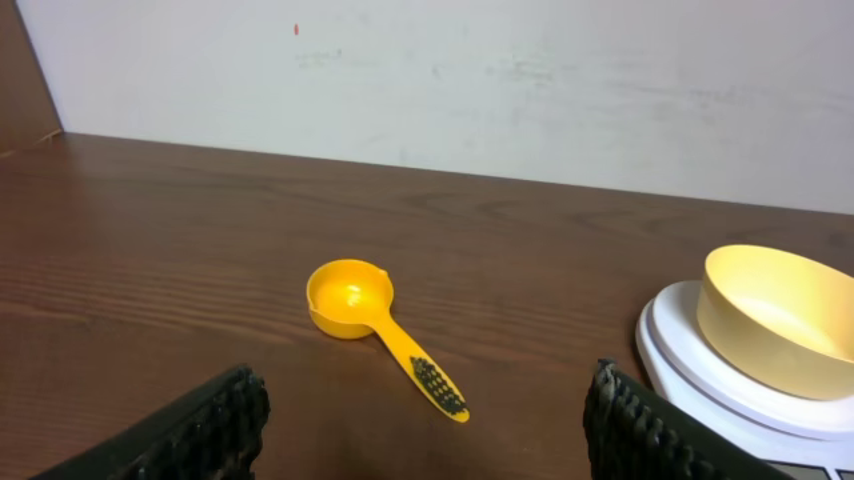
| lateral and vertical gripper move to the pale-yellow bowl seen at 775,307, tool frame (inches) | 10.3 right, then 4.6 down |
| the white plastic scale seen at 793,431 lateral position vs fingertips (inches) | 8.5 right |
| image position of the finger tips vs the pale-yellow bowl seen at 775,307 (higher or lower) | lower |
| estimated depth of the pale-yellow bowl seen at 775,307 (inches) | 12.7 |
